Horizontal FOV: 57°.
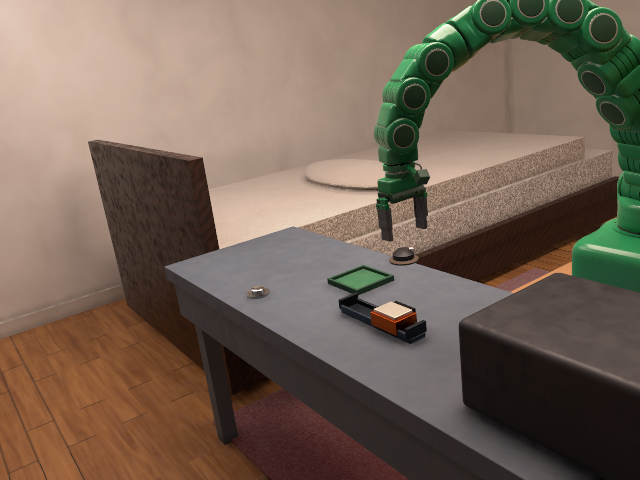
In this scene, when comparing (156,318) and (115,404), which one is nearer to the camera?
(115,404)

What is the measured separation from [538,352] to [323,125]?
3800mm

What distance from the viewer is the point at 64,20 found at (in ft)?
11.14

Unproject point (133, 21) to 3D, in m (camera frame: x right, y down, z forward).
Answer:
(-1.134, -1.328, 3.616)

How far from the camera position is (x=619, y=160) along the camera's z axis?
1406mm

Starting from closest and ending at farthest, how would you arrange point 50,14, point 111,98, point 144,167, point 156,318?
point 144,167, point 156,318, point 50,14, point 111,98

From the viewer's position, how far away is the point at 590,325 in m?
0.97

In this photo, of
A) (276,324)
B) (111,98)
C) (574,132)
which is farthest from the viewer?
(574,132)

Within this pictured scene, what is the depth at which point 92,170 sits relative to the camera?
363.6cm

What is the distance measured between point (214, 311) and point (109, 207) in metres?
1.74

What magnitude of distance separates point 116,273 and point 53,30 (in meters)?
1.49

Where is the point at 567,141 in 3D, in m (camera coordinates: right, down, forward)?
(1.559, -0.620, 3.746)

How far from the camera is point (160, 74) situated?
3.77m

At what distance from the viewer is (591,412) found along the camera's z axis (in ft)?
2.84

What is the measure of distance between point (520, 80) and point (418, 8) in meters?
1.34

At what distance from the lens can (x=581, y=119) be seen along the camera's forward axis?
5.20 metres

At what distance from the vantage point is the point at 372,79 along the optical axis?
4.75 metres

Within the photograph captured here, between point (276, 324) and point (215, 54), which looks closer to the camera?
point (276, 324)

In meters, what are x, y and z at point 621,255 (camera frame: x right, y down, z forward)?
(0.667, 0.034, 1.316)

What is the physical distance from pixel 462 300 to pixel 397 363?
1.137ft

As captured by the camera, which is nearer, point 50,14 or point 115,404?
point 115,404

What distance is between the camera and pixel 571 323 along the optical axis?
986 mm

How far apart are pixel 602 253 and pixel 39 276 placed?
322.2 cm
